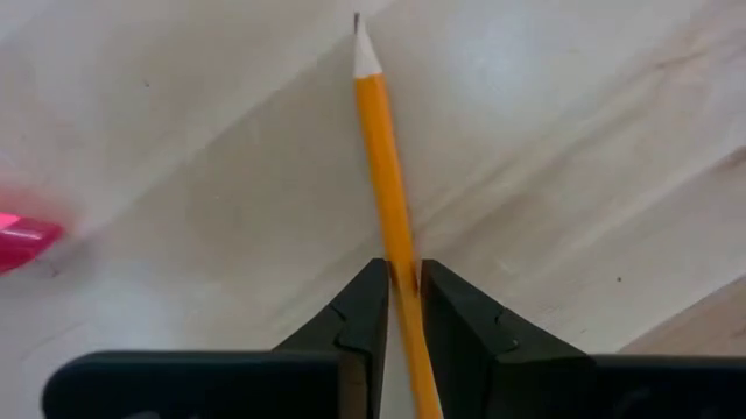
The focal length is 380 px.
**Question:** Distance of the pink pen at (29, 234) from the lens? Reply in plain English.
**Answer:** The camera is 9.3 cm from the pink pen at (29, 234).

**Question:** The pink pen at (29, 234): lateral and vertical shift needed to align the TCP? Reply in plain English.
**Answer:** 9.6 cm left and 1.9 cm up in the gripper's frame.

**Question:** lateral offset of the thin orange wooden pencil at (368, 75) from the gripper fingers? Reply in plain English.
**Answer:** Maybe 1.2 cm left.

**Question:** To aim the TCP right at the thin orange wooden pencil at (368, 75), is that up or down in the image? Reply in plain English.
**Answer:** The answer is up.

